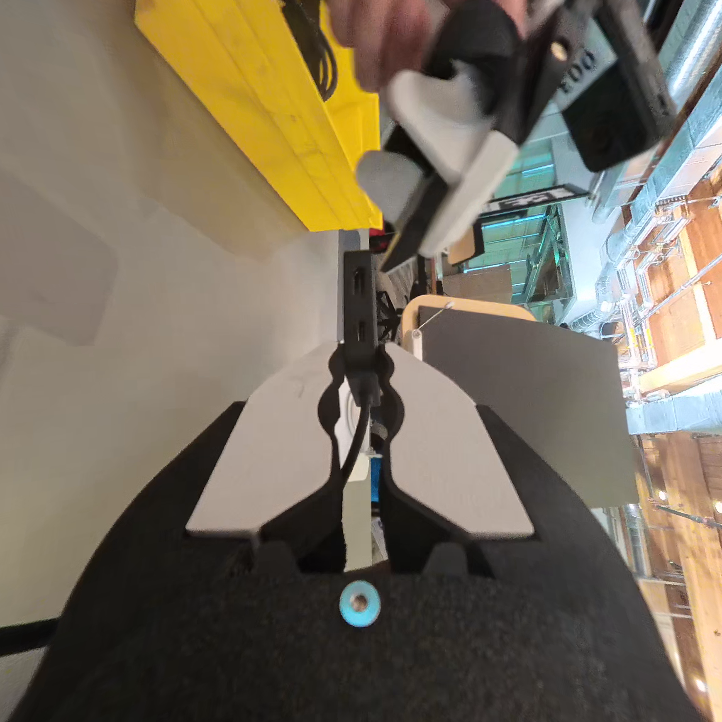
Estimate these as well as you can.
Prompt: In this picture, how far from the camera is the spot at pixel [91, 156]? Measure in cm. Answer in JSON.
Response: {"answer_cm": 20.3}

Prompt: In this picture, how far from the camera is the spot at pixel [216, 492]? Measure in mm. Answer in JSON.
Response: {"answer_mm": 69}

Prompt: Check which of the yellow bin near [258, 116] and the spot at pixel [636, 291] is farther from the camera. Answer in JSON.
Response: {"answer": "spot at pixel [636, 291]"}

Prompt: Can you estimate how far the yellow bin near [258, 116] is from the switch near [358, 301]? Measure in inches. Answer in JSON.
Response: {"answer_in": 10.4}

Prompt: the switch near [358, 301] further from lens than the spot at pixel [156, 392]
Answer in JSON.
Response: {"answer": false}

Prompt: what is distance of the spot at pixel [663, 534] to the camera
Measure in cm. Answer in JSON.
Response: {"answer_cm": 442.2}

